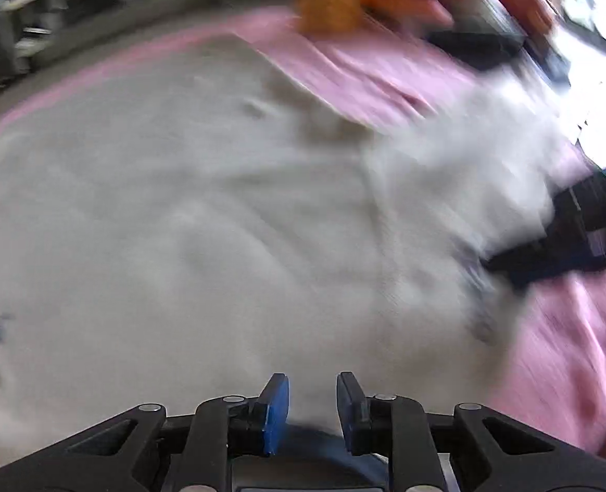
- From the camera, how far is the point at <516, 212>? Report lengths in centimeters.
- ~23.6 cm
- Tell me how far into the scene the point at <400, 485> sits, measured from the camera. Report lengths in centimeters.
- ~5.7 cm
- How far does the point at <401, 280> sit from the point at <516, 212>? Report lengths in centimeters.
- ~10.8 cm
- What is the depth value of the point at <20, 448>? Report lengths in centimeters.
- ~13.7 cm
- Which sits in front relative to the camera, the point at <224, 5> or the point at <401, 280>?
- the point at <401, 280>
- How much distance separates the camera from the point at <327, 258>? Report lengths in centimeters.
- ~20.9 cm
